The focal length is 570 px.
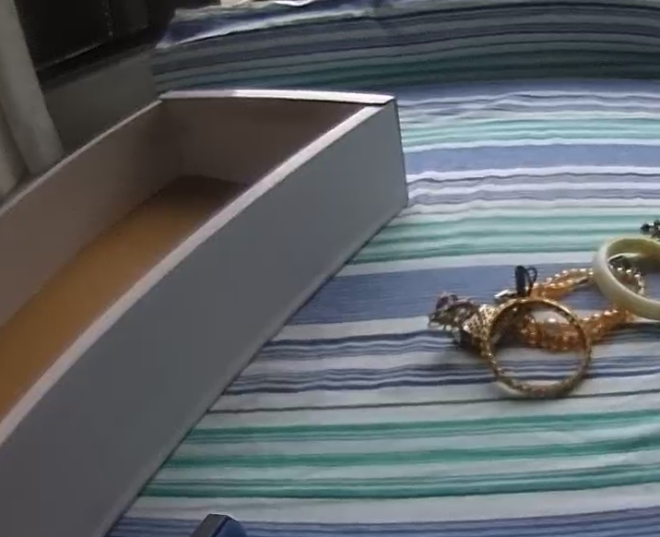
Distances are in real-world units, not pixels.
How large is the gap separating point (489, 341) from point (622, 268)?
11.7 cm

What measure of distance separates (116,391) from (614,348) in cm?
29.0

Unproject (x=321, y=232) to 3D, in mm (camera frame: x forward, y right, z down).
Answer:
(406, -7, -26)

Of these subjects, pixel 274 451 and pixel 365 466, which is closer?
pixel 365 466

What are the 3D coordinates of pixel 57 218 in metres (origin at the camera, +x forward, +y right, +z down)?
(0.537, -0.283, -0.060)

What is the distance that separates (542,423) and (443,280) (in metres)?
0.141

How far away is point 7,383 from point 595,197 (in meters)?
0.527

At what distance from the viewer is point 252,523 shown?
0.278 m

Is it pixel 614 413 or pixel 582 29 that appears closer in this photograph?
pixel 614 413

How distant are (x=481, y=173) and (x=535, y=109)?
0.551ft

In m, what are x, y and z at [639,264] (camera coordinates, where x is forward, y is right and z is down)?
(0.360, 0.217, -0.008)

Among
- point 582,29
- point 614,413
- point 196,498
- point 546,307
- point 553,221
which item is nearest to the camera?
point 614,413

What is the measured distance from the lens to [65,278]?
0.535m

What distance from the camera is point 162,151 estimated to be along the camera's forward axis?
24.33 inches

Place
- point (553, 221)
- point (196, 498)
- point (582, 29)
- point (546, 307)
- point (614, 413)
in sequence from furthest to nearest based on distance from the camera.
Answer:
point (582, 29)
point (553, 221)
point (546, 307)
point (196, 498)
point (614, 413)

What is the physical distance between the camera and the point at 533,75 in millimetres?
693

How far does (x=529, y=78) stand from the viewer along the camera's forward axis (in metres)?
0.683

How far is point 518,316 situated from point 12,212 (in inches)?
18.39

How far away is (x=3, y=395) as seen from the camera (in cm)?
42.0

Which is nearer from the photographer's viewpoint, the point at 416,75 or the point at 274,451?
the point at 274,451

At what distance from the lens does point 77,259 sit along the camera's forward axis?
0.557 metres

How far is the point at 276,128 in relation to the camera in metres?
0.513

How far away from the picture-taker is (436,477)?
273 mm
